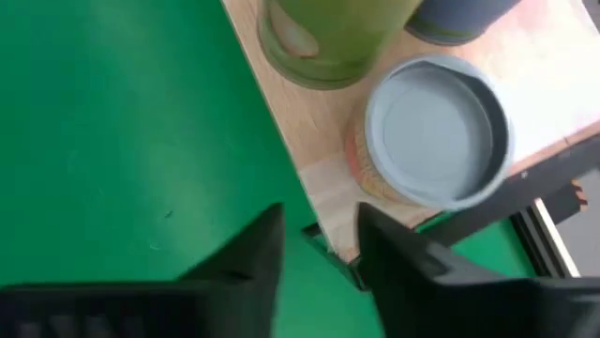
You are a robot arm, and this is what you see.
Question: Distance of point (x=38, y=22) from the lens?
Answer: 29.0 centimetres.

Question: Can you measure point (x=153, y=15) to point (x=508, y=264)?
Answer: 43.6 centimetres.

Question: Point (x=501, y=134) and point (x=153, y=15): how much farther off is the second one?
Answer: 17.1 centimetres.

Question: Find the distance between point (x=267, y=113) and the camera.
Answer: 30.0 centimetres.

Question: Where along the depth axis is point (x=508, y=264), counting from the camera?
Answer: 30.6 centimetres.

